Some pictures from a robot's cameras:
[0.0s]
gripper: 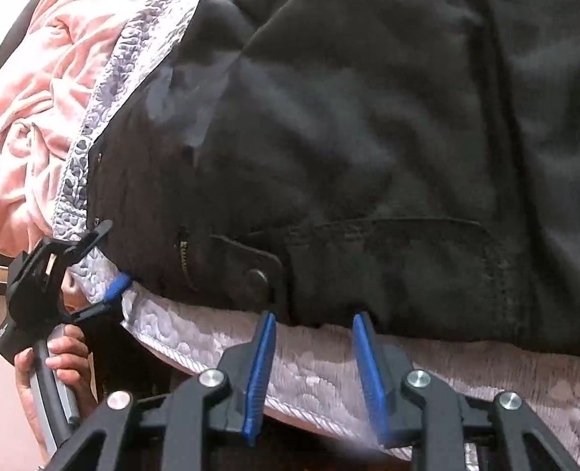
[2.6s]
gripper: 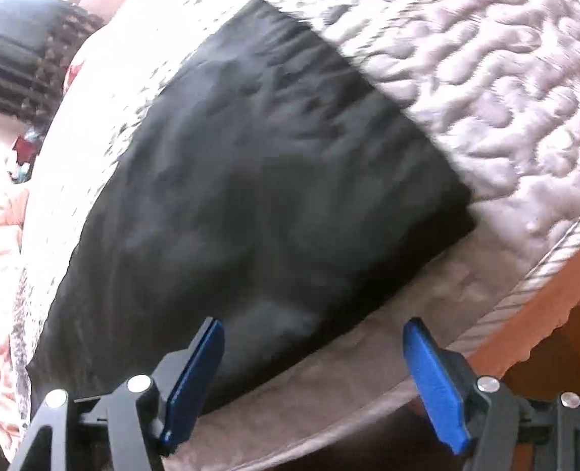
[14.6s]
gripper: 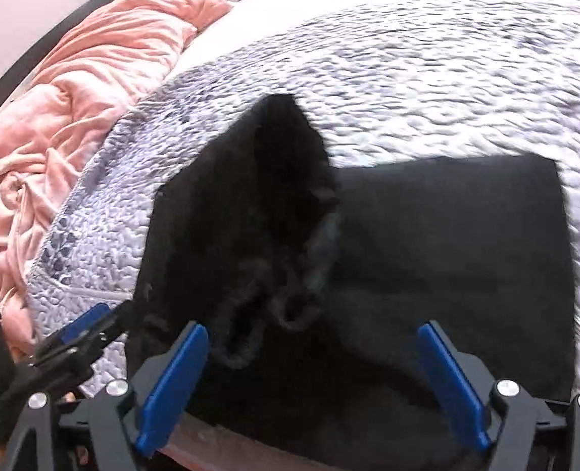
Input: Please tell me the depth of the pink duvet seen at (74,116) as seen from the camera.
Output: 596 millimetres
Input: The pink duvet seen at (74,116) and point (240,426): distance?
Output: 775 millimetres
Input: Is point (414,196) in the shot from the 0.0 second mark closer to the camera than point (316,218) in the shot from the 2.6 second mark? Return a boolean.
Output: True
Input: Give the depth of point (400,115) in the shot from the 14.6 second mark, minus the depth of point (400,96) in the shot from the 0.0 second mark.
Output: 187 millimetres
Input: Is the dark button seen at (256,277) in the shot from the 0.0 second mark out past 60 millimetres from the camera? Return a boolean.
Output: True
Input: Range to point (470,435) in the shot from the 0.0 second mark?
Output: 58 millimetres
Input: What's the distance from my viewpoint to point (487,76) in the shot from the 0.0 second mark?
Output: 76 millimetres
